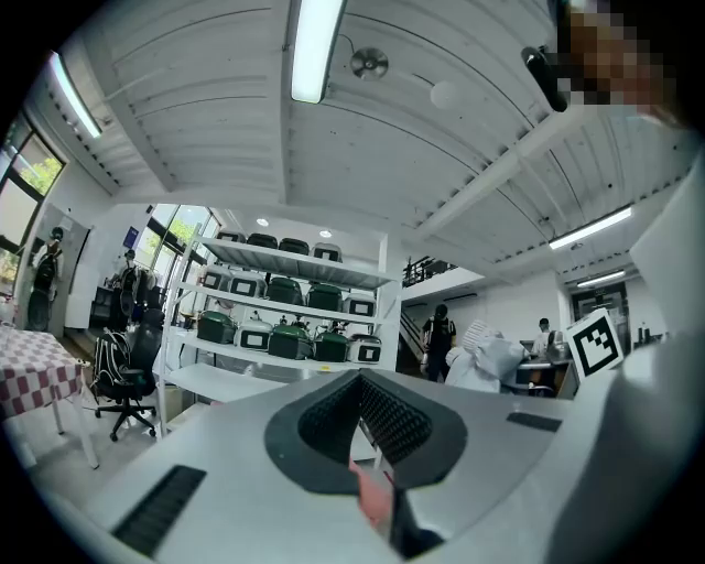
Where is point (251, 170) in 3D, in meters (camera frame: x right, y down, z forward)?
(-1.260, -1.396, 1.600)

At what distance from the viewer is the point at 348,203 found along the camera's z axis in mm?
2062

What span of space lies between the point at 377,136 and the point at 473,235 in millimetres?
1961

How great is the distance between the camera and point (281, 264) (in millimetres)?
1574

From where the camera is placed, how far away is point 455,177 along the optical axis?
1395 millimetres

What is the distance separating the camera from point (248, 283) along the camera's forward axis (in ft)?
4.385

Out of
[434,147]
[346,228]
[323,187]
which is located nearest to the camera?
[434,147]

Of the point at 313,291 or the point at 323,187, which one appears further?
the point at 323,187

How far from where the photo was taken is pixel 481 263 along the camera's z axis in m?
2.691

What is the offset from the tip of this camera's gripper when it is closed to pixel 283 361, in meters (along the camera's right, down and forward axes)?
(-0.543, 0.528, 1.015)

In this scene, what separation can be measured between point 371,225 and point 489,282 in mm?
3182

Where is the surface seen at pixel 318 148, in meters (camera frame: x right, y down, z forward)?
(-0.351, -1.327, 1.332)

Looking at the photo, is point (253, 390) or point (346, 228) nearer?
point (253, 390)

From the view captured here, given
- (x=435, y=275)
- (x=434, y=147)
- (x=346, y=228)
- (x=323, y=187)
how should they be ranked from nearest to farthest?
(x=434, y=147) < (x=323, y=187) < (x=346, y=228) < (x=435, y=275)

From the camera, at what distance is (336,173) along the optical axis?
5.348ft

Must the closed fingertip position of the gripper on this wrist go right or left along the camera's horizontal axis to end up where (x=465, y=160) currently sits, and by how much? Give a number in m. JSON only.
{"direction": "right", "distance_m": 1.029}

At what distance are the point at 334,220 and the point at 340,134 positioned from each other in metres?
1.037

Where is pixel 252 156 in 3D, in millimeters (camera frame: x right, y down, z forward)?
(-1143, -1428, 1415)

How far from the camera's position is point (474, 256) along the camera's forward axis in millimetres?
2654

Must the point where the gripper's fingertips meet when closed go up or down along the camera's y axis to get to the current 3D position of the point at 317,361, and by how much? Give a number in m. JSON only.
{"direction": "down", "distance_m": 0.574}

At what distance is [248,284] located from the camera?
133.3 centimetres

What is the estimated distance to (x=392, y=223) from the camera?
2253mm

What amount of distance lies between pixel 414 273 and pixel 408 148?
4423 mm

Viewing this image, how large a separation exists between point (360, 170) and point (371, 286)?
1313 millimetres

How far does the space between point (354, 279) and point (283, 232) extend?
473.8 cm

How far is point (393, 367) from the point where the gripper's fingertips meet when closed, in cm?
142.5

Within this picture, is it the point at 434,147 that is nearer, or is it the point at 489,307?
the point at 434,147
